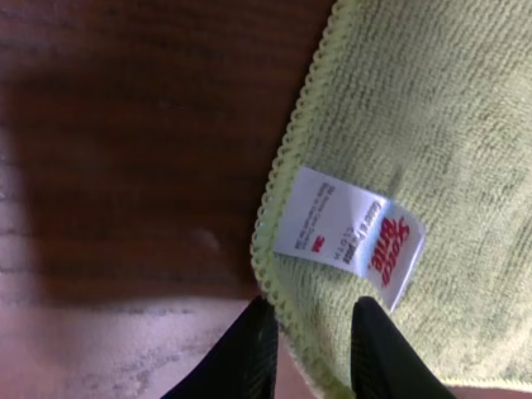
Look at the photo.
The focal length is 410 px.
> What's the straight-line gap from fingertip to the cloth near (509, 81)? Measure in millimetres.
79 mm
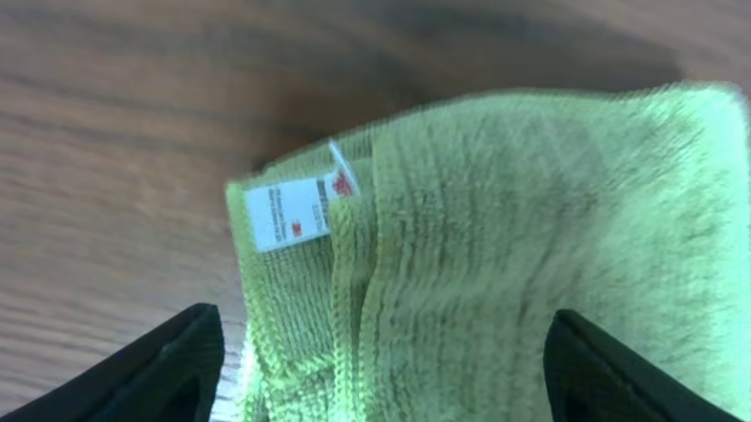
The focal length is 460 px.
> What's the straight-line gap from fingertip to the cloth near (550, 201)? Measure in millimetres.
69 mm
